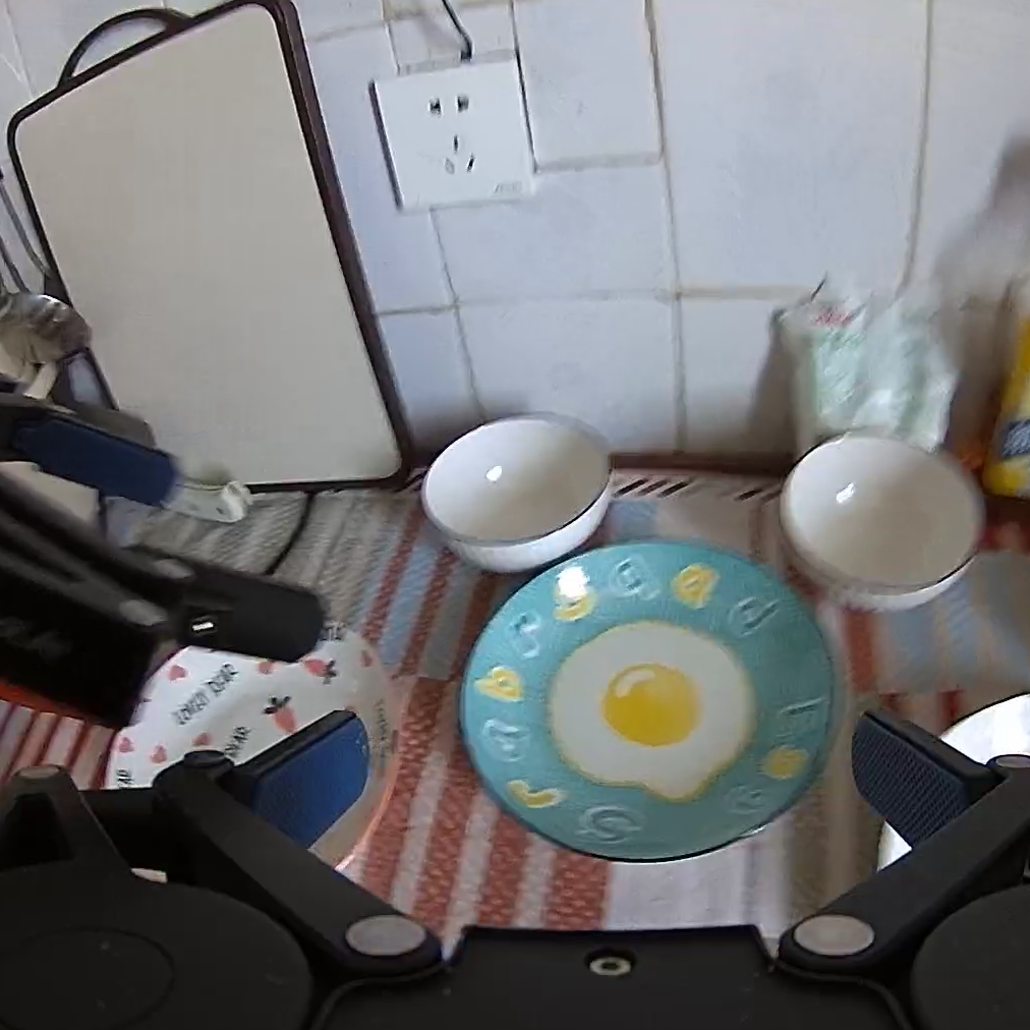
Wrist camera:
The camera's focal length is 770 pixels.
Any idea how wide the plate @ column 649, row 700 is?
A) 40.8 cm
B) 9.3 cm
C) 19.5 cm
D) 85.6 cm
Answer:
C)
